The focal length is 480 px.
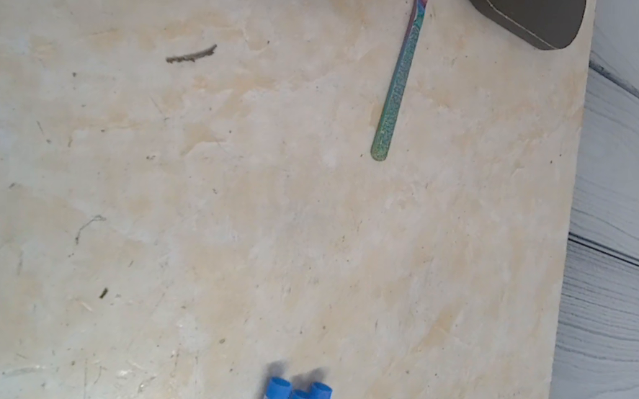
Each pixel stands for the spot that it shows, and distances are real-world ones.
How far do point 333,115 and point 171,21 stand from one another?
12.1cm

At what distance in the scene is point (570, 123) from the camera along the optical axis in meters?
0.55

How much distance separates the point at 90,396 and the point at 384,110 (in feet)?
0.81

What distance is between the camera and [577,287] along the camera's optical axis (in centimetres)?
65.7

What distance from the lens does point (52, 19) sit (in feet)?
0.73

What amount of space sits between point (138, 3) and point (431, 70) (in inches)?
9.16

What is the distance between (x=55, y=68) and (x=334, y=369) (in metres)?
0.26

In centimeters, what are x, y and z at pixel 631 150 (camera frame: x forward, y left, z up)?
(59.3, -40.7, 6.1)

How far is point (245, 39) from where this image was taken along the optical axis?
0.28m

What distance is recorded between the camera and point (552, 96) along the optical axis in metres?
0.52

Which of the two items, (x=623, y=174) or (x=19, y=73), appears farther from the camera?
(x=623, y=174)

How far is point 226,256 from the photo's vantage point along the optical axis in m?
0.30

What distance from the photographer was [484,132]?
1.468ft

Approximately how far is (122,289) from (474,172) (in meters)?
0.32

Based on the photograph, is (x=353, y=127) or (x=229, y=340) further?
(x=353, y=127)

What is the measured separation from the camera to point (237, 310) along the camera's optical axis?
310 mm

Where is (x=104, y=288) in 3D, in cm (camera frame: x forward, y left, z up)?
(25.8, 10.7, -4.1)

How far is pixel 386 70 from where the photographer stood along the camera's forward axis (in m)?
0.35

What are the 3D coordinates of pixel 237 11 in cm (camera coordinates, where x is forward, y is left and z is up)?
(27.5, 4.5, 10.1)

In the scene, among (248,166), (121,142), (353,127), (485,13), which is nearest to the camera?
(121,142)

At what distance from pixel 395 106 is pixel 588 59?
348 millimetres

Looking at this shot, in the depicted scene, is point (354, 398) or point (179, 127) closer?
point (179, 127)

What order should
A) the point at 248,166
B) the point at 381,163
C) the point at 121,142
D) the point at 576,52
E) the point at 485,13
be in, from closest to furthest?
the point at 121,142, the point at 248,166, the point at 381,163, the point at 485,13, the point at 576,52
